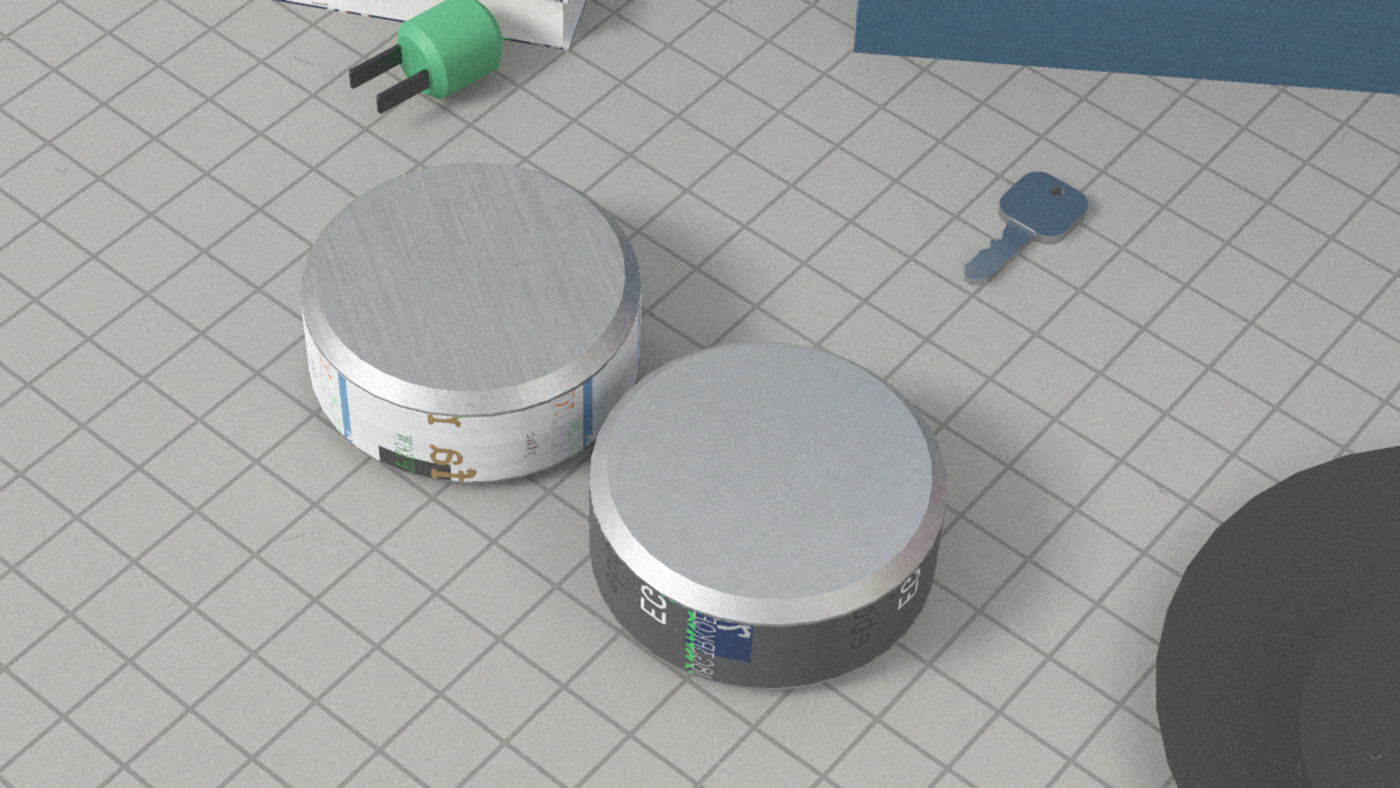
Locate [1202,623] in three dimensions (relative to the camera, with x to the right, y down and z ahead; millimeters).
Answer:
(119, 54, 639)

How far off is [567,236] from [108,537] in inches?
5.35

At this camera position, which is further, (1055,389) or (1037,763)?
(1055,389)

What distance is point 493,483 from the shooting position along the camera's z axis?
67.8 cm

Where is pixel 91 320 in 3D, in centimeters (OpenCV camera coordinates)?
(-15.9, -1.9, 70.8)

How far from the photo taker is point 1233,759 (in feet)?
2.03

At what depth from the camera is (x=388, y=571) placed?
0.66 metres

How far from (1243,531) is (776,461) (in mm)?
116

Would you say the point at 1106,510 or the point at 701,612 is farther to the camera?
the point at 1106,510

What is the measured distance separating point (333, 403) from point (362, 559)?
41 millimetres

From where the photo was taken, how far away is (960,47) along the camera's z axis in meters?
0.78

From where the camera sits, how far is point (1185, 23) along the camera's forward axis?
764mm

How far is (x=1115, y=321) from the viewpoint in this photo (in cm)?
71.9

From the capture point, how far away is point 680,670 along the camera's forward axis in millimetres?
639

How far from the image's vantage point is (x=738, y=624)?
61.7 centimetres

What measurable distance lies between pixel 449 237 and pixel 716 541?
11.5 centimetres

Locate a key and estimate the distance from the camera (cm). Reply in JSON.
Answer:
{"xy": [1029, 222], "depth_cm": 73.7}

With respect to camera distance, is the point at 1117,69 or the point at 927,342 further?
the point at 1117,69
